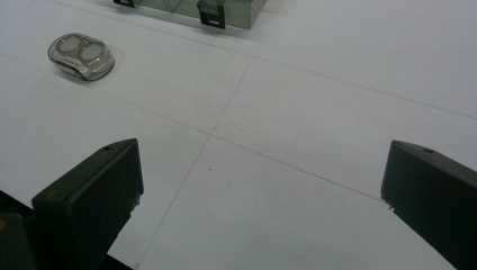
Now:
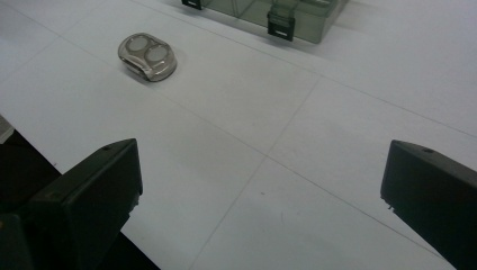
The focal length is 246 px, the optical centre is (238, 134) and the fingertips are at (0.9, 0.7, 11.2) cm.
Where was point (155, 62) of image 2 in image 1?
[90, 60]
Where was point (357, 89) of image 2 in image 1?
[287, 65]
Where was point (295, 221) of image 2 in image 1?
[242, 188]
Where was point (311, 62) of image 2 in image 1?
[244, 46]
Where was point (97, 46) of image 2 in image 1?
[24, 51]
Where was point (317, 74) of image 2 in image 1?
[251, 56]
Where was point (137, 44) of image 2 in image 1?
[69, 44]
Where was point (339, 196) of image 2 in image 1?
[279, 160]
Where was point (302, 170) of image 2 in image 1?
[244, 142]
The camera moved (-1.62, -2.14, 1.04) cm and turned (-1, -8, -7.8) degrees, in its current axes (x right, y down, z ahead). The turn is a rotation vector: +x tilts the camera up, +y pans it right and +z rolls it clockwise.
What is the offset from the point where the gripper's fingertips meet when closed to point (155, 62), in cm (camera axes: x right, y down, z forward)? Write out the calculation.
In image 1: (90, 60)
Lens distortion: small
Corrected for the turn = (90, 60) rotated by (1, 8, 7.8) degrees = (143, 44)
Disparity in y = 44 - 62 = -18 px
Pixels from centre = 44 - 134 = -90 px
Depth = (focal length * move down - pixels from centre * move ahead) / disparity = (246 * (-2.14) - (-90) * 1.04) / (-18) = (-526.44 - (-93.6)) / (-18) = -432.84 / (-18) = 24.0 cm
Right of the camera = (x - centre x) * depth / focal length = (155 - 238) * 24.0 / 246 = -8.1 cm
Down from the camera = (y - centre y) * depth / focal length = (62 - 134) * 24.0 / 246 = -7.0 cm
From the fingertips = (right, down, depth) - fingertips = (-8.1, -7.0, 24.0) - (0.9, 0.7, 11.2) = (-9.0, -7.7, 12.8) cm
Between the fingers? no
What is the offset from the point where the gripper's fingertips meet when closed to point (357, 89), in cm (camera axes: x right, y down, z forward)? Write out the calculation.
In image 1: (287, 65)
Lens distortion: small
Corrected for the turn = (287, 65) rotated by (1, 8, 7.8) degrees = (334, 67)
Disparity in x = 334 - 357 = -23 px
Pixels from centre = 334 - 238 = 96 px
Depth = (focal length * move right - pixels from centre * move ahead) / disparity = (246 * (-1.62) - 96 * 1.04) / (-23) = (-398.52 - 99.84) / (-23) = -498.36 / (-23) = 21.7 cm
Right of the camera = (x - centre x) * depth / focal length = (357 - 238) * 21.7 / 246 = 10.5 cm
Down from the camera = (y - centre y) * depth / focal length = (89 - 134) * 21.7 / 246 = -4.0 cm
From the fingertips = (right, down, depth) - fingertips = (10.5, -4.0, 21.7) - (0.9, 0.7, 11.2) = (9.6, -4.7, 10.5) cm
Between the fingers? no
